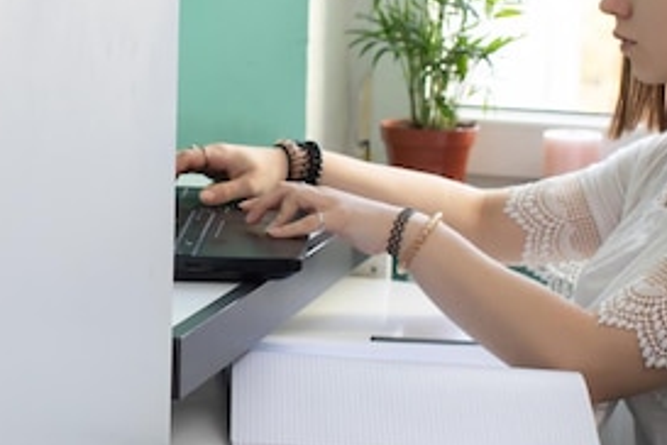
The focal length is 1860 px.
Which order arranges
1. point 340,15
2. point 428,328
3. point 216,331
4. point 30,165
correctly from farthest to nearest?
1. point 340,15
2. point 428,328
3. point 216,331
4. point 30,165

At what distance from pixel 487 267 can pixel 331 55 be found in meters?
0.66

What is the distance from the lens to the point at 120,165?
4.47 feet

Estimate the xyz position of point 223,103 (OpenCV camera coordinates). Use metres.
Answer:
(-0.14, -0.15, 2.36)

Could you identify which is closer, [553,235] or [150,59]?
[150,59]

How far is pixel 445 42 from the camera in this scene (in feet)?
7.86

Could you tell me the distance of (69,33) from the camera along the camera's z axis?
125cm

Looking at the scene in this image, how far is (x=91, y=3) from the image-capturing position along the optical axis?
1279mm

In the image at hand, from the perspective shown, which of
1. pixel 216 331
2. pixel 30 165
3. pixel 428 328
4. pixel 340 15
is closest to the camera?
pixel 30 165

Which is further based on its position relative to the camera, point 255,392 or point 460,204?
point 460,204

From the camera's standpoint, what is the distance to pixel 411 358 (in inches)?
71.9

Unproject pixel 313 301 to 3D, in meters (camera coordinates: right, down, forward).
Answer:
(-0.02, 0.09, 2.07)

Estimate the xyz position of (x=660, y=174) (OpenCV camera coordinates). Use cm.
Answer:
(35, -5, 205)

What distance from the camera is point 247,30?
7.66 ft

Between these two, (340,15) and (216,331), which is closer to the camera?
(216,331)

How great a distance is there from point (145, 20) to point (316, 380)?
479 millimetres

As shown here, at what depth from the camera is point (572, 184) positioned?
2.16 metres

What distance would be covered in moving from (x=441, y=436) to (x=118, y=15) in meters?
0.53

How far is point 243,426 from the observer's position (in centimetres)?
164

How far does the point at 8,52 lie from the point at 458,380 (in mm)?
702

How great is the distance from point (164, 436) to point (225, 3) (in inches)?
36.9

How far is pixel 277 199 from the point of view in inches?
77.6

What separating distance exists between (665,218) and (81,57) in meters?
0.84
